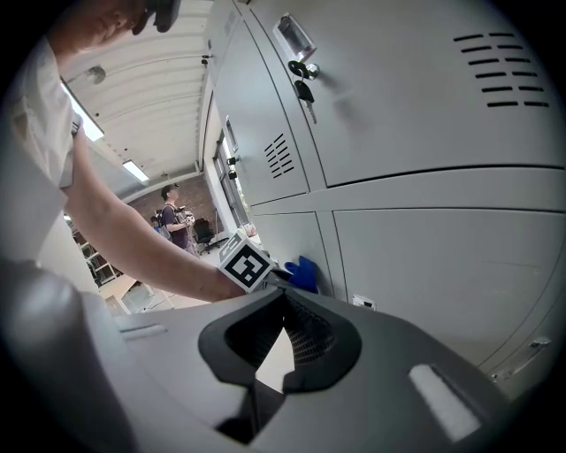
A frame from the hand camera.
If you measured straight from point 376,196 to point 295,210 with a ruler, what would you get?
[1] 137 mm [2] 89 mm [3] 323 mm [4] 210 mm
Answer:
1
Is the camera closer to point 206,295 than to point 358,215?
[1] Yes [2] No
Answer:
2
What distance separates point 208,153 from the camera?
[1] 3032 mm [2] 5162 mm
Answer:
1
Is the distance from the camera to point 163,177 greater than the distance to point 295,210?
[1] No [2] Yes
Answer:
2
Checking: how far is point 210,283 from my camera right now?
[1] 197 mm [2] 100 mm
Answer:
1
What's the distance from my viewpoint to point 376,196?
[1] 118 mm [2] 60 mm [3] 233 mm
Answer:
1
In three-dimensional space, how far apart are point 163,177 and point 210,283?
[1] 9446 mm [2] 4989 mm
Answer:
2
